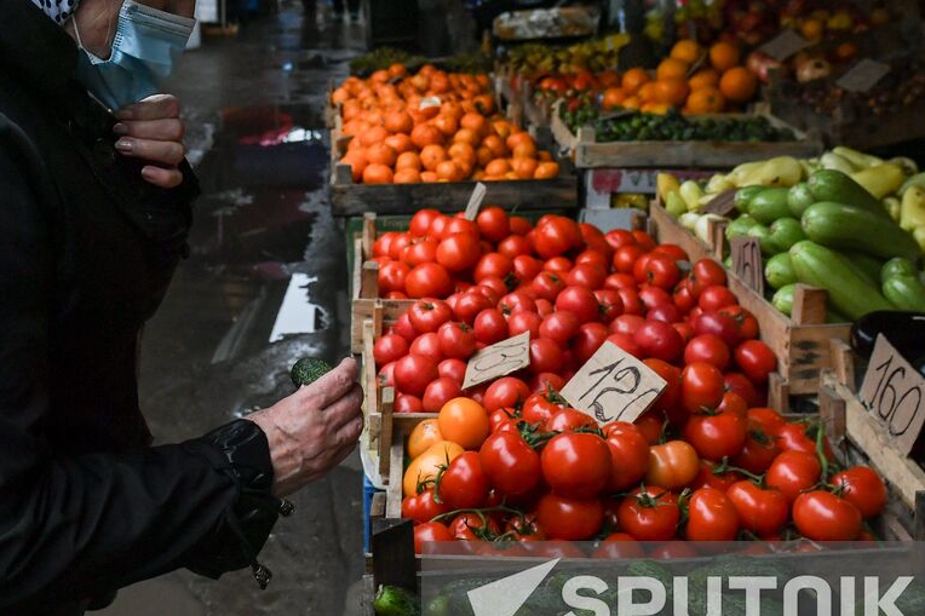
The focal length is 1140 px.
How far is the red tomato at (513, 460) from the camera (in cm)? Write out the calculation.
Edge pixels: (510, 430), (510, 498)
Actual span ≈ 14.3 cm
Apparent span = 498 − 430 = 68 px
Depth = focal length × actual span / apparent span = 1140 × 14.3 / 68 = 239.7 cm
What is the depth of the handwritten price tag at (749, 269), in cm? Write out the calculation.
Edge pixels: (753, 236), (756, 294)
Actual span ≈ 18.4 cm
Apparent span = √((756 − 753)² + (294 − 236)²) = 58 px
Depth = focal length × actual span / apparent span = 1140 × 18.4 / 58 = 361.7 cm
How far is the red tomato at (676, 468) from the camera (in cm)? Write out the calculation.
Edge pixels: (647, 465), (700, 465)
Actual span ≈ 11.8 cm
Apparent span = 700 − 647 = 53 px
Depth = focal length × actual span / apparent span = 1140 × 11.8 / 53 = 253.8 cm
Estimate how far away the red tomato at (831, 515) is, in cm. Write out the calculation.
Edge pixels: (791, 515), (862, 516)
Actual span ≈ 15.0 cm
Apparent span = √((862 − 791)² + (516 − 515)²) = 71 px
Depth = focal length × actual span / apparent span = 1140 × 15.0 / 71 = 240.8 cm
